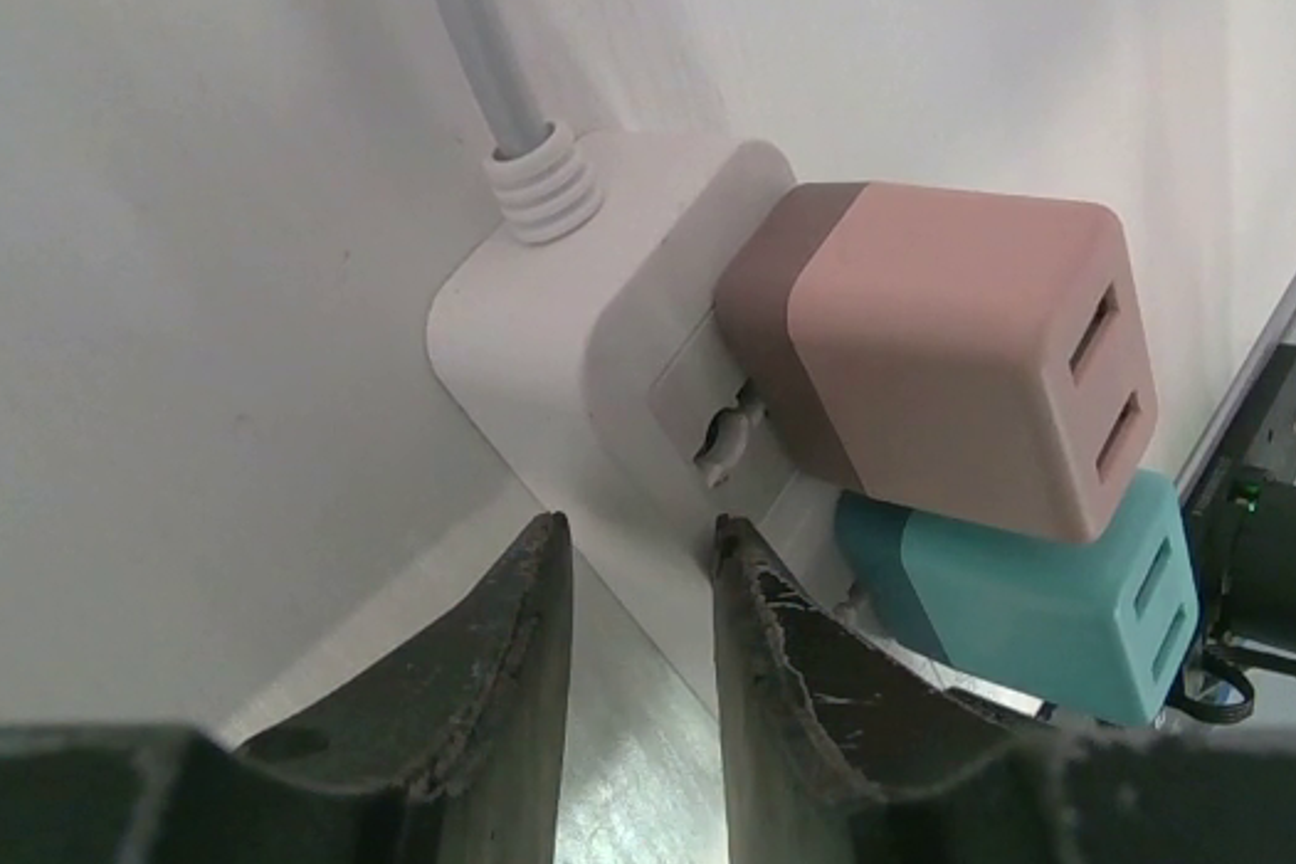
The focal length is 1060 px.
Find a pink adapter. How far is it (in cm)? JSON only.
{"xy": [926, 312], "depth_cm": 11.9}
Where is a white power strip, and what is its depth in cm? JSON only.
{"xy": [583, 366], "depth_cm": 12.7}
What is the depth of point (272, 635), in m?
0.136
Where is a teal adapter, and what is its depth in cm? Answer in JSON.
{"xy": [1065, 620], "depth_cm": 14.7}
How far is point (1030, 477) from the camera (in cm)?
12.8
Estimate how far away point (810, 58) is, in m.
0.194
